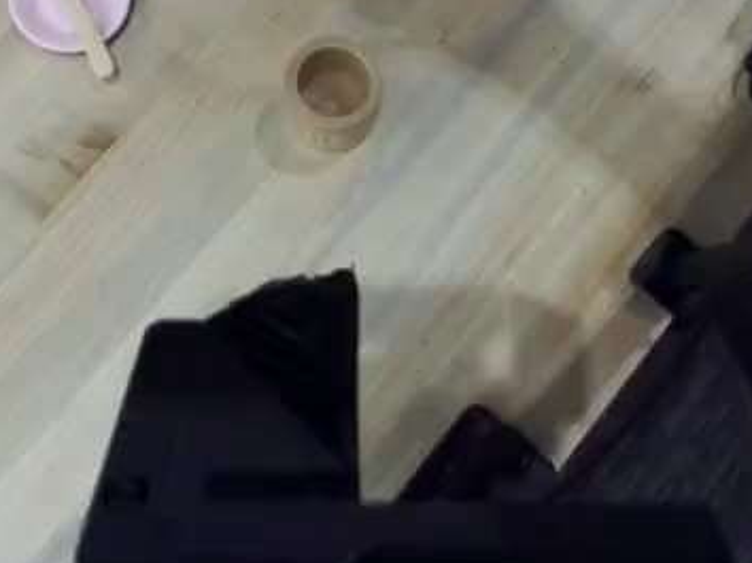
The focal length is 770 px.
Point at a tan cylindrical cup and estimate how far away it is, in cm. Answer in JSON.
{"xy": [330, 77], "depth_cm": 48.4}
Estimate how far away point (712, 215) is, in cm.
52.2
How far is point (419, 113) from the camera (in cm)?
52.1
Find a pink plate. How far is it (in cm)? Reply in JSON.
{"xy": [37, 5], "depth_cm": 51.2}
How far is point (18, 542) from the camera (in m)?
0.469
